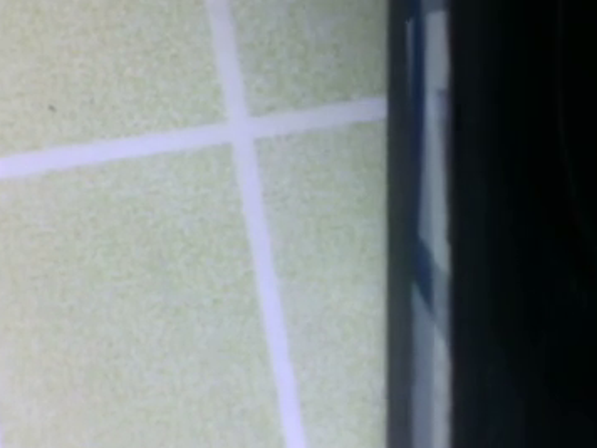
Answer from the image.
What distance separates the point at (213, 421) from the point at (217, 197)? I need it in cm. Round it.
3
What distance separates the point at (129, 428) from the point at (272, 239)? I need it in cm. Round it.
3
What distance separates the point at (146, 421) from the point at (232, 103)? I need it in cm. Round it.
4
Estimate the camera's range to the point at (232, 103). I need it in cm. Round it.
13
